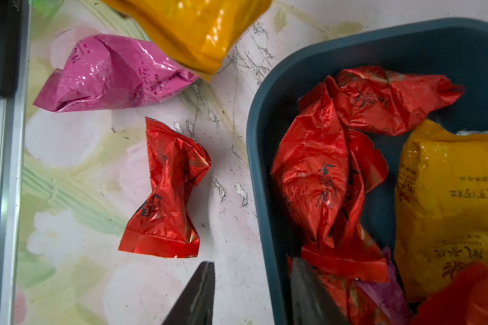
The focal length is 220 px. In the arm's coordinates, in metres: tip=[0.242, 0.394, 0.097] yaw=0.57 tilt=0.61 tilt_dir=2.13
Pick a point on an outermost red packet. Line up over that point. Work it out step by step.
Outermost red packet: pixel (479, 313)
Where the gripper would land: (250, 230)
Error right in the image ≈ 0.106 m
Error up in the image ≈ -0.020 m
Image right, in the arm's axes = (cos(yaw), sin(yaw)) = (cos(0.57), sin(0.57)) = (0.842, 0.540)
Image up, in the arm's axes = (-sin(yaw), cos(yaw)) = (-0.540, 0.842)
Move = error right · image right + error up · image up = 0.106 · (0.842, 0.540) + (-0.020) · (-0.540, 0.842) = (0.100, 0.040) m
Goal = tip + move = (0.242, 0.394) + (0.100, 0.040) = (0.342, 0.434) m
Distance to move = √(0.100² + 0.040²) = 0.108 m
Already lined up (within 0.02 m)? 0.108 ≥ 0.02, so no
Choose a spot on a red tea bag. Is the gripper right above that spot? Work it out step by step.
Red tea bag: pixel (159, 230)
Where the gripper would land: (250, 230)
Error right in the image ≈ -0.067 m
Error up in the image ≈ 0.004 m
Image right, in the arm's axes = (cos(yaw), sin(yaw)) = (cos(0.57), sin(0.57)) = (0.842, 0.540)
Image up, in the arm's axes = (-sin(yaw), cos(yaw)) = (-0.540, 0.842)
Move = error right · image right + error up · image up = -0.067 · (0.842, 0.540) + 0.004 · (-0.540, 0.842) = (-0.059, -0.033) m
Goal = tip + move = (0.242, 0.394) + (-0.059, -0.033) = (0.183, 0.361) m
Distance to move = √((-0.059)² + (-0.033)²) = 0.068 m
Lined up (within 0.02 m)? 0.068 ≥ 0.02, so no
